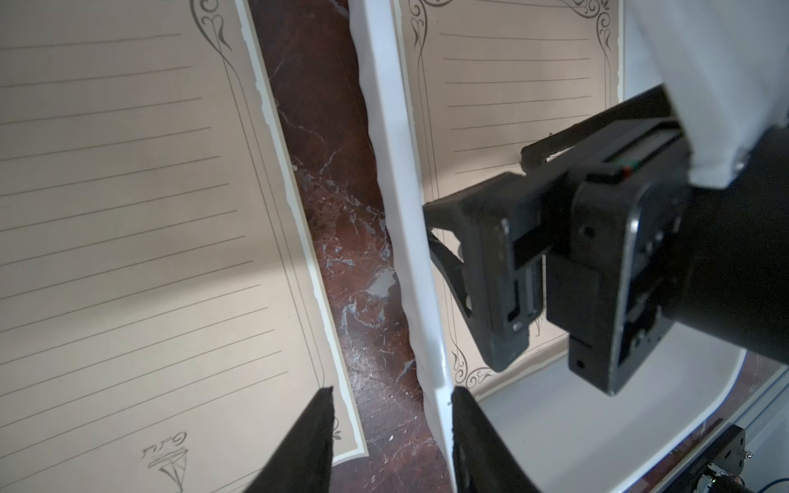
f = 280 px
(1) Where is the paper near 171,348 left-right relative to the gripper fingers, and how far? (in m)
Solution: left: 0.106
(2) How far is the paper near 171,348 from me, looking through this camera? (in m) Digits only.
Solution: 0.132
